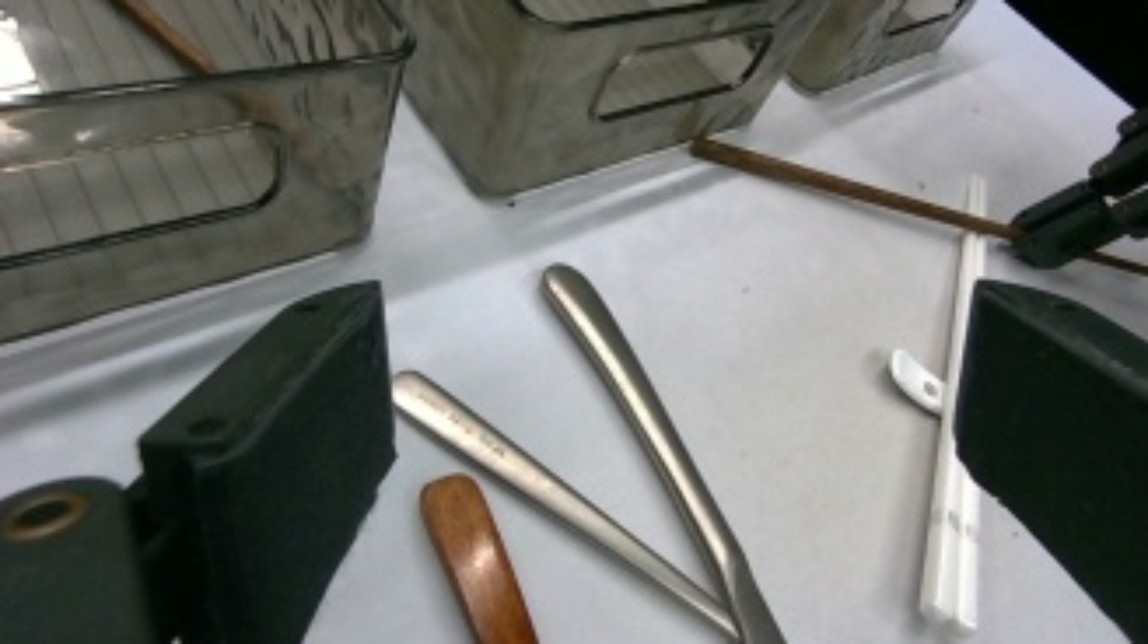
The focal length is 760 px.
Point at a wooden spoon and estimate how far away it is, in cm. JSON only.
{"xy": [453, 505], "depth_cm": 19.4}
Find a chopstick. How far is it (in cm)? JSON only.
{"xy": [705, 148], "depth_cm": 32.0}
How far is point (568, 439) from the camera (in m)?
0.22
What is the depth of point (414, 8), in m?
0.26
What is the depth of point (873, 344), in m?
0.29
